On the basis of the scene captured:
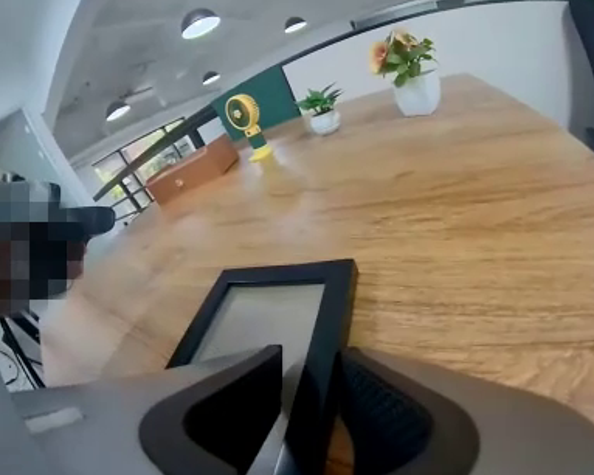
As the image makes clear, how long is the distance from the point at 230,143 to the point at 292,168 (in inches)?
13.61

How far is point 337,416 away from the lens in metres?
0.105

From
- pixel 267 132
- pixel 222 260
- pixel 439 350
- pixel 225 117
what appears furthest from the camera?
pixel 225 117

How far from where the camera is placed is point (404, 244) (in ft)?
0.498

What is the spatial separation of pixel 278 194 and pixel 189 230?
0.521ft

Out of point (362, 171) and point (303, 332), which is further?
point (362, 171)

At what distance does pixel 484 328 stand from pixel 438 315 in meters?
0.024

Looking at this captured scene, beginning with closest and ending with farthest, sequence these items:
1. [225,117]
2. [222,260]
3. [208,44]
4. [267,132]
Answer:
1. [222,260]
2. [267,132]
3. [225,117]
4. [208,44]

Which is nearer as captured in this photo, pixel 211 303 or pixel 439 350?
pixel 439 350

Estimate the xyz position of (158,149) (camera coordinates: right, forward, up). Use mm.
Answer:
(-964, 1463, 601)

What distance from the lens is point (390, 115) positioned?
405mm

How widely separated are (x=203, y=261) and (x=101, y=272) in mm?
364

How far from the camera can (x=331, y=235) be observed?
196 millimetres

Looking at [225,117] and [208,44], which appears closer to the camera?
[225,117]

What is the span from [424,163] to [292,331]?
0.211 m

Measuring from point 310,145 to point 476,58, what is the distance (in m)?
0.635

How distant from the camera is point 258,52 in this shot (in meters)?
5.178

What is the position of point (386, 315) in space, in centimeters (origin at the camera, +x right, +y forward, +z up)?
(4.9, 11.9, -4.3)

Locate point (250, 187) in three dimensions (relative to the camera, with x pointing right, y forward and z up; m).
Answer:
(-0.080, 0.395, 0.086)

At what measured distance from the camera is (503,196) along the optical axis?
5.49 inches

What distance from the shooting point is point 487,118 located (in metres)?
0.243

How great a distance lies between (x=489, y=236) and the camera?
12.2 centimetres

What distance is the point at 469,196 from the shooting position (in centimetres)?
15.7
